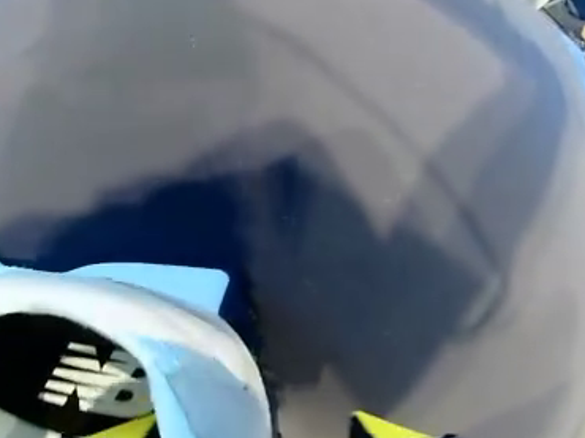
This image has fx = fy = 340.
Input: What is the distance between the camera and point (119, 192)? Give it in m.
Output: 0.152
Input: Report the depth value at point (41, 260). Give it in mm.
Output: 136
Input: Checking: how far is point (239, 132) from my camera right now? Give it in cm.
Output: 17.3
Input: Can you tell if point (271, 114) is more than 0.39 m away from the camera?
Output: Nope
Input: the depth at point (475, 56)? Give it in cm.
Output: 24.2
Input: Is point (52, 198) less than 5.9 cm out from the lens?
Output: Nope
